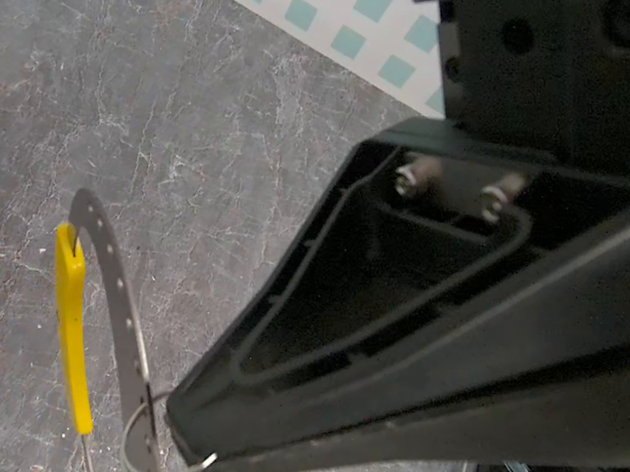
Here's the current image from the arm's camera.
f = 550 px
The real-world distance between pixel column 582, row 437 and pixel column 261, row 386 is approximately 2.1 in.
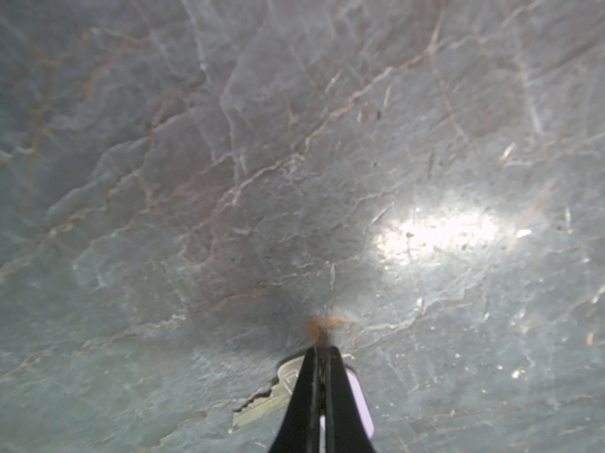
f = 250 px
The real-world distance between pixel column 554, row 302 and pixel column 289, row 336 is approximately 4.0 in.
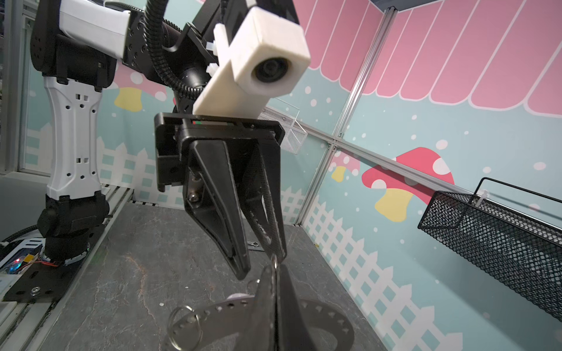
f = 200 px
The real-world distance between pixel column 379, row 187 and pixel column 168, row 126 is approximately 28.2 in.
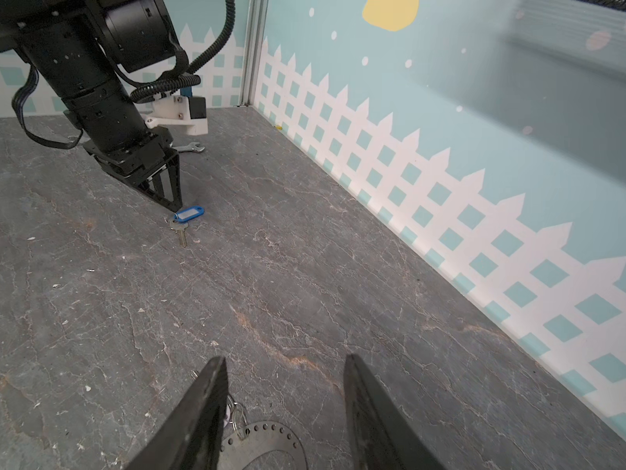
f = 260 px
The real-world distance between pixel column 123, row 419 and pixel column 142, row 139 is approximately 9.9 in.
